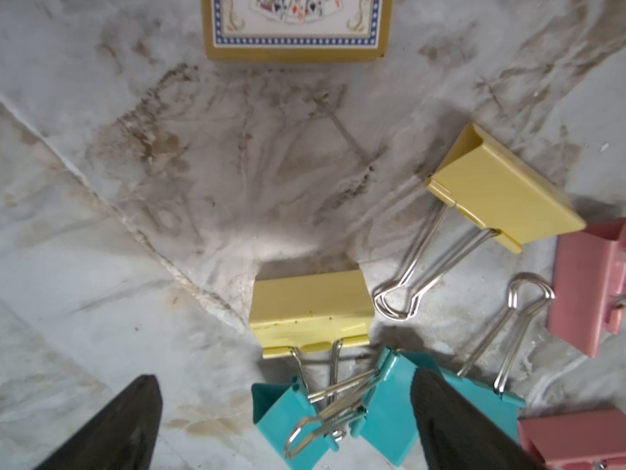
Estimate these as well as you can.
After the wrist spins the camera 360 degrees about its viewing axis, where does the pink clip near (x=593, y=266) appear, right or left?
Right.

If I pad the canvas so the pale yellow binder clip near (x=519, y=210) ends up centred, which side needs no padding, right or left?
Left.

To slide the pale yellow binder clip near (x=519, y=210) toward the centre of the photo, which side of it should I push, right or left?
Right.

